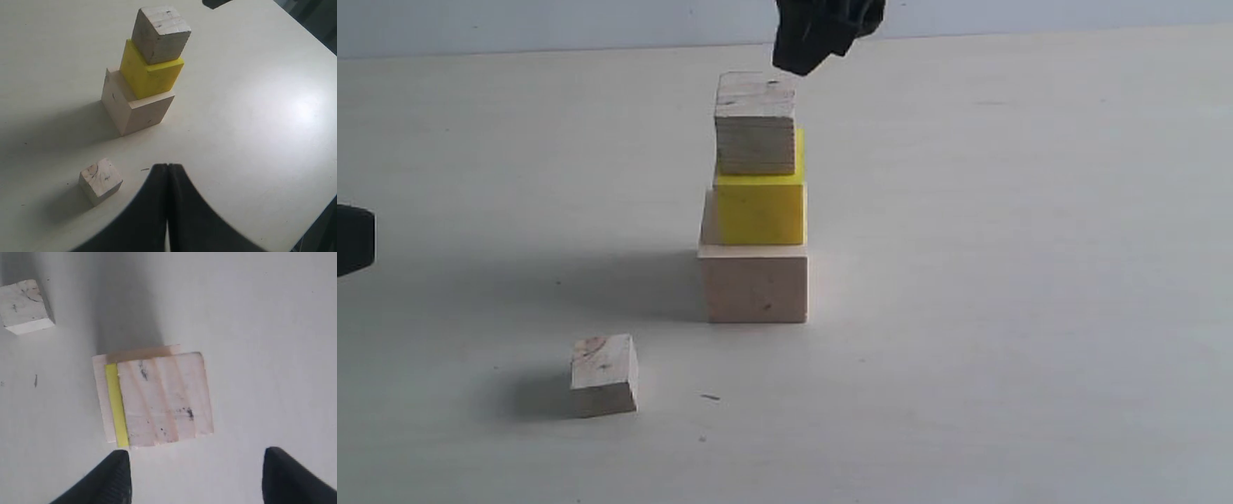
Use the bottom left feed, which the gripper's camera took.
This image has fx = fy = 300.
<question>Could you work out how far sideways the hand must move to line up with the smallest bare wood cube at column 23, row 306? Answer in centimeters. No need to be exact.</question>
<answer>Best guess: 17 cm left.</answer>
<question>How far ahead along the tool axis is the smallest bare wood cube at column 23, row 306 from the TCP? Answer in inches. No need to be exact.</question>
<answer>9 in ahead.</answer>
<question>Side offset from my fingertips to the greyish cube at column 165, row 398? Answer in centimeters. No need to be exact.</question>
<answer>Roughly 2 cm left for the greyish cube at column 165, row 398.</answer>
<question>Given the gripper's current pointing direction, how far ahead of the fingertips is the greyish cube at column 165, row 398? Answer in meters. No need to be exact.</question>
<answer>0.06 m from the fingertips.</answer>
